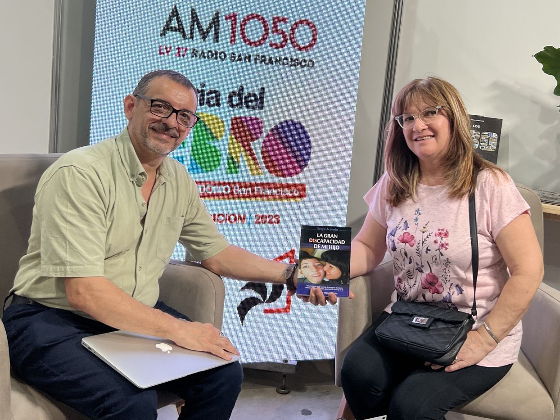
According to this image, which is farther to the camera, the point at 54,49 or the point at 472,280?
the point at 54,49

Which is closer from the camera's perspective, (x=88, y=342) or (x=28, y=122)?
(x=88, y=342)

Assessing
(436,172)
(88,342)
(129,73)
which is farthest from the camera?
(129,73)

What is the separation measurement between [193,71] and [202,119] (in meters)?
0.20

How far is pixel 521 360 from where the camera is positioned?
6.79ft

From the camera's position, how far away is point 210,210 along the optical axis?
2578 millimetres

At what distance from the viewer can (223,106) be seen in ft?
8.31

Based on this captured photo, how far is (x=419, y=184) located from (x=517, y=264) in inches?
16.6

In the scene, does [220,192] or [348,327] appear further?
[220,192]

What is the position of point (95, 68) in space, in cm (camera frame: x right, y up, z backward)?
(-74, 57, -237)

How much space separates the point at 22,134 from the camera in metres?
2.49

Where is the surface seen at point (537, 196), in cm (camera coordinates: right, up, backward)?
(104, 5, -237)

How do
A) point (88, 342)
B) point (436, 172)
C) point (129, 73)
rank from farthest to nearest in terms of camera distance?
point (129, 73)
point (436, 172)
point (88, 342)

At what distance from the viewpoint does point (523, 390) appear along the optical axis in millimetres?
1872

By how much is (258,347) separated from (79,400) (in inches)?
48.4

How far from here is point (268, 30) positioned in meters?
2.52

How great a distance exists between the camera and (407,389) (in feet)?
5.85

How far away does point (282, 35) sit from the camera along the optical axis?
255 cm

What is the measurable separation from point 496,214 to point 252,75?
1205mm

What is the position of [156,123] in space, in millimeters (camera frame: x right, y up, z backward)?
(-385, 271, -1845)

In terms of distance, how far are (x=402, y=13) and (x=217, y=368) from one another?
1889 mm

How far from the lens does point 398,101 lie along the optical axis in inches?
80.3

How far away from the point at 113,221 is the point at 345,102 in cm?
130
